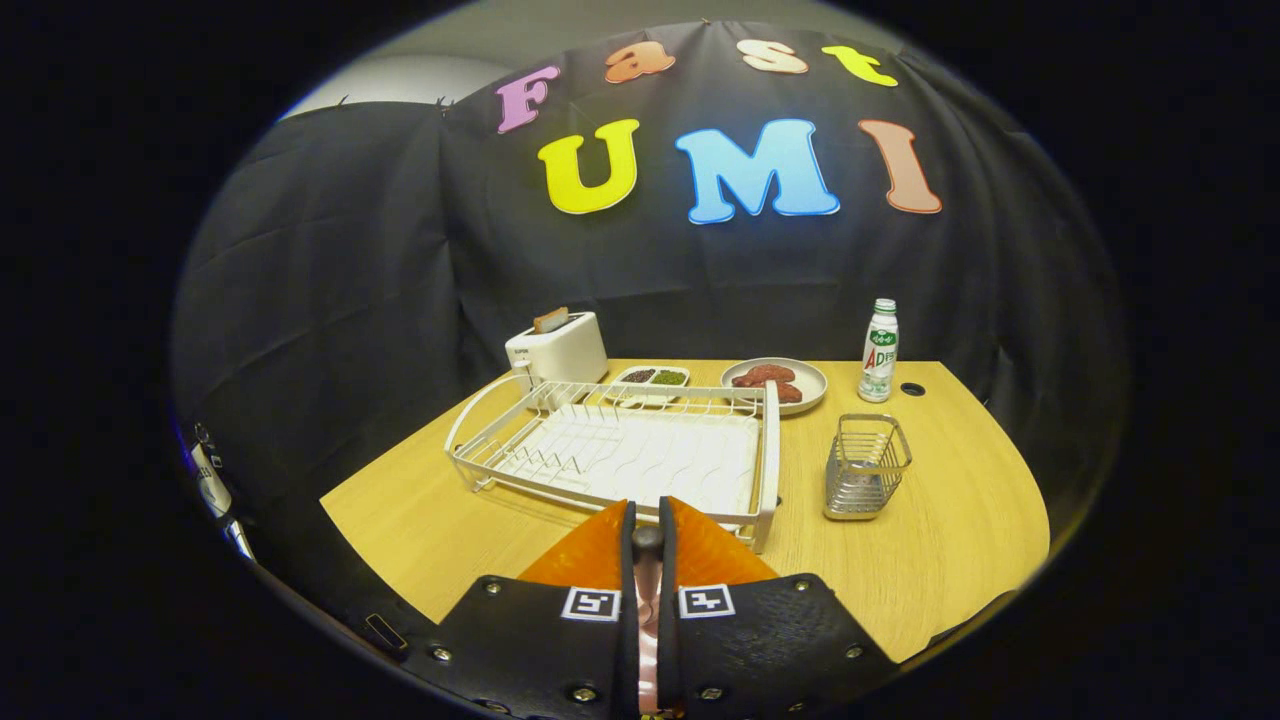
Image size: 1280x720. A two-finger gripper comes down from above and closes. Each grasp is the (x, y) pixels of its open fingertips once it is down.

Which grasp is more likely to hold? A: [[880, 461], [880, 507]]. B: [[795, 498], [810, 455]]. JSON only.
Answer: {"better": "A", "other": "misses"}

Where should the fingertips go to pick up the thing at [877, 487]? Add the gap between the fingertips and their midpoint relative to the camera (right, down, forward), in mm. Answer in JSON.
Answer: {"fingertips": [[829, 433], [894, 434]], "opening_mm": 84, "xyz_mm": [243, 80, 311]}

